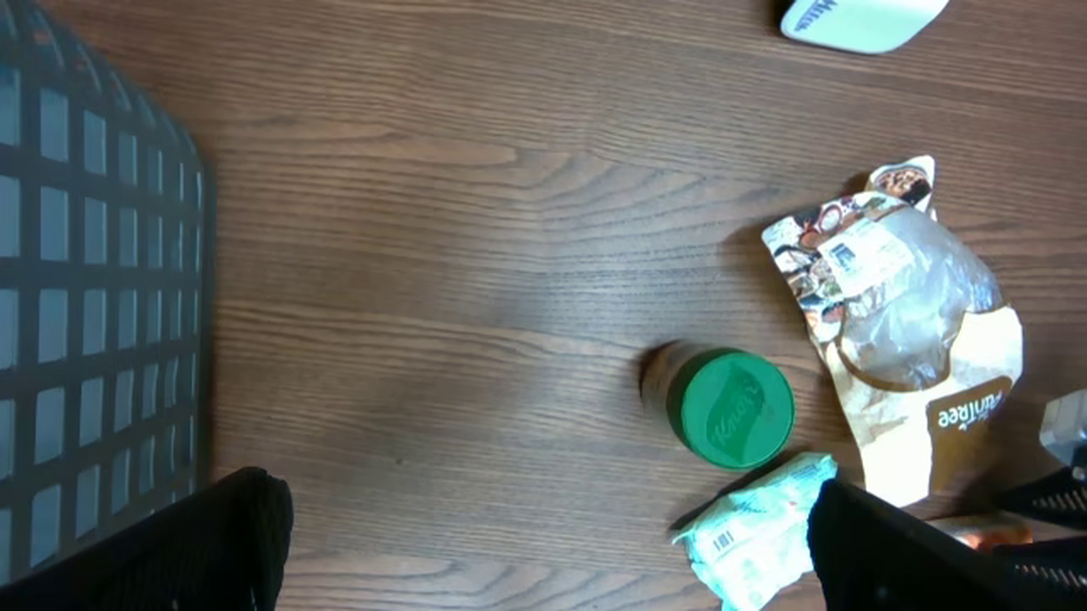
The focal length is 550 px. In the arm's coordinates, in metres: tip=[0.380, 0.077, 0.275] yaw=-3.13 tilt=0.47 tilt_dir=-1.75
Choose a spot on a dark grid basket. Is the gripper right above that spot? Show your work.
Dark grid basket: at (107, 194)
Where the gripper would land: (504, 357)
Error right in the picture ~ -0.165 m
Error up in the picture ~ 0.078 m
Picture right, in the arm's axes = (cos(yaw), sin(yaw)) = (cos(-3.13), sin(-3.13)) = (-1.000, -0.012)
Picture up, in the arm's axes = (-sin(yaw), cos(yaw)) = (0.012, -1.000)
Move = error right * picture right + error up * picture up = -0.165 * (-1.000, -0.012) + 0.078 * (0.012, -1.000) = (0.166, -0.076) m
Goal = tip + move = (0.380, 0.077) + (0.166, -0.076) = (0.546, 0.001) m
Length of the move = sqrt(0.166**2 + (-0.076)**2) = 0.183 m
Lined up (within 0.02 m)? 0.183 >= 0.02, so no
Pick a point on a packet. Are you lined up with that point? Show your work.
Packet: at (914, 331)
Where the gripper would land: (504, 357)
Error right in the picture ~ 0.266 m
Error up in the picture ~ 0.021 m
Picture right, in the arm's axes = (cos(yaw), sin(yaw)) = (cos(-3.13), sin(-3.13)) = (-1.000, -0.012)
Picture up, in the arm's axes = (-sin(yaw), cos(yaw)) = (0.012, -1.000)
Move = error right * picture right + error up * picture up = 0.266 * (-1.000, -0.012) + 0.021 * (0.012, -1.000) = (-0.266, -0.024) m
Goal = tip + move = (0.380, 0.077) + (-0.266, -0.024) = (0.114, 0.053) m
Length of the move = sqrt((-0.266)**2 + (-0.024)**2) = 0.267 m
Lined up (within 0.02 m)? 0.267 >= 0.02, so no
